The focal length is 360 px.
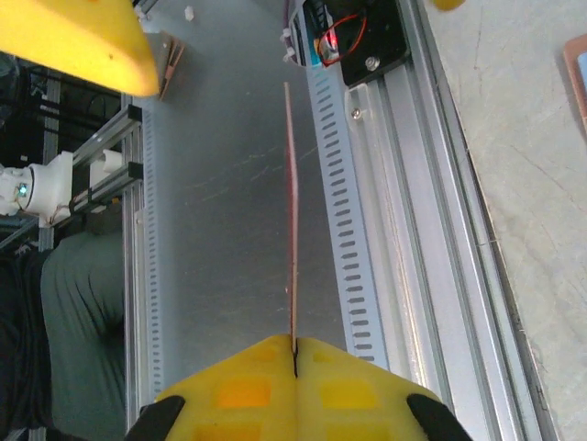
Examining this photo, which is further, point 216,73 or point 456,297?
point 216,73

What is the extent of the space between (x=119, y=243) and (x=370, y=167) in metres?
0.566

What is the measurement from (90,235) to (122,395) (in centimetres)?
37.9

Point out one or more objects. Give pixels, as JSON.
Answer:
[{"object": "card", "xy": [292, 211]}]

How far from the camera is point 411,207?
0.325 metres

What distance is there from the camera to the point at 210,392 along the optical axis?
6.6cm

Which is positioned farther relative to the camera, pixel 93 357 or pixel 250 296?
pixel 93 357

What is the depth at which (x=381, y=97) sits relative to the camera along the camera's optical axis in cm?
35.5

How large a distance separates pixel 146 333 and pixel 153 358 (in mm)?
45

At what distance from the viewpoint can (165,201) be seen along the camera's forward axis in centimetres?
59.6

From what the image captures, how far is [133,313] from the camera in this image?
627mm

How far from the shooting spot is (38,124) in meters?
2.916

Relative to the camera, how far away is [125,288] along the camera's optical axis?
2.160ft

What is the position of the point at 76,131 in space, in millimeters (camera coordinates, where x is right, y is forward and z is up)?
(-1756, 2951, 742)

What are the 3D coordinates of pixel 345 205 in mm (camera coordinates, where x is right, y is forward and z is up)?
(57, 368, 17)

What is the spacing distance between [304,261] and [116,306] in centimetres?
58.3

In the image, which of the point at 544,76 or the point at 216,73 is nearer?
the point at 544,76

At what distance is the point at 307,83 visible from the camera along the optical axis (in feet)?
1.374
